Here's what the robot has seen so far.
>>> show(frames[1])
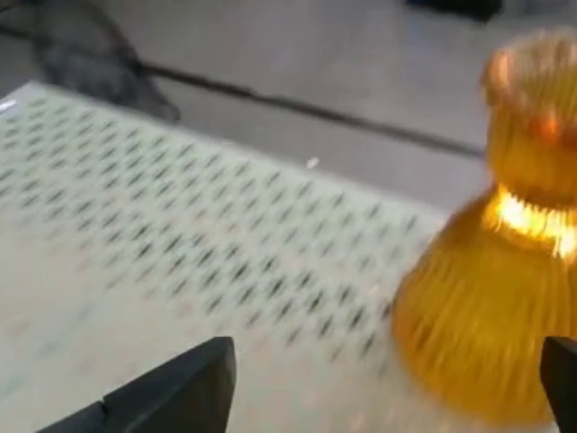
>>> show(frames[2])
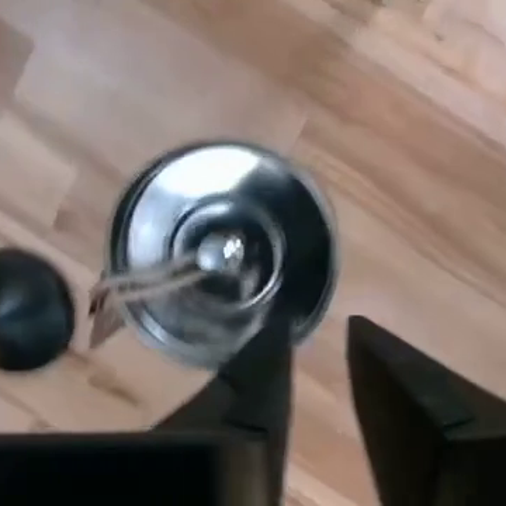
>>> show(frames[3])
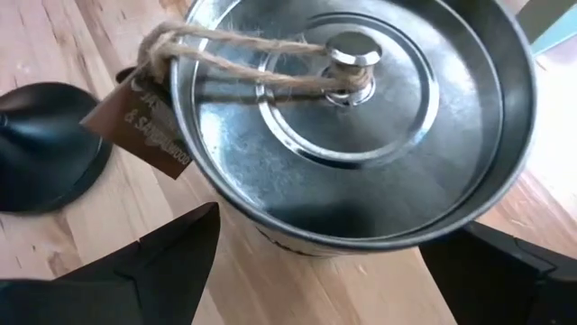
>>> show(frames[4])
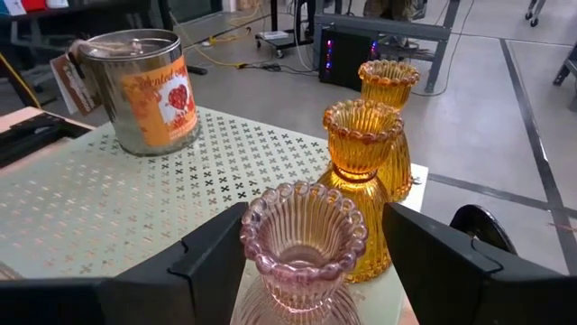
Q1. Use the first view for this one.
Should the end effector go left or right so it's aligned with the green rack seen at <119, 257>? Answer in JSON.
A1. {"result": "left"}

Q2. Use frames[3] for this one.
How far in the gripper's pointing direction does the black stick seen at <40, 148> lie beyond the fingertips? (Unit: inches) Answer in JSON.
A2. {"result_in": 1.1}

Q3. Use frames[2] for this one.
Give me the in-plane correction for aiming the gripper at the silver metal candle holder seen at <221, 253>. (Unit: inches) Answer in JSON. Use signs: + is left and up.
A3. {"left_in": 1.2, "up_in": 0.0}

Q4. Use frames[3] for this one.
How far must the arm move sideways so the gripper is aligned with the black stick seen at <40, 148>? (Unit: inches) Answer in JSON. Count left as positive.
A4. {"left_in": 4.9}

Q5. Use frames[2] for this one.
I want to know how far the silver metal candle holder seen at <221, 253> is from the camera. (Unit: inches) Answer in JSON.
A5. {"result_in": 6.1}

